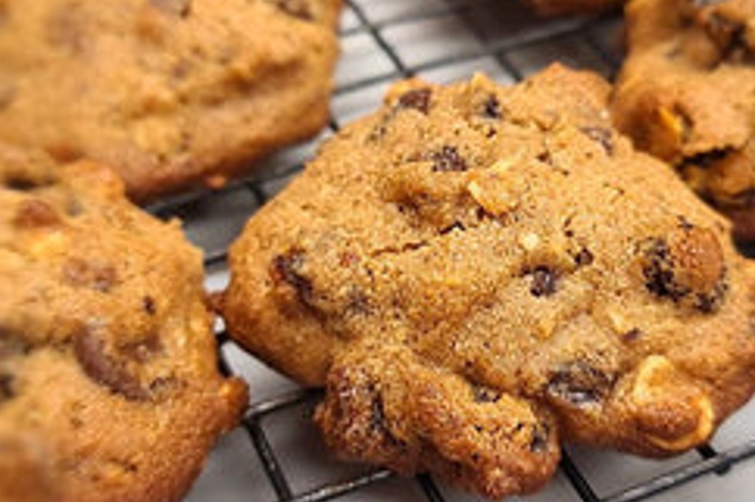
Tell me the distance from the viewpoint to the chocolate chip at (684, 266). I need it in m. Looks like 0.279 metres.
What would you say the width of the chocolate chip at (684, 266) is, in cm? 1.0 centimetres, roughly.
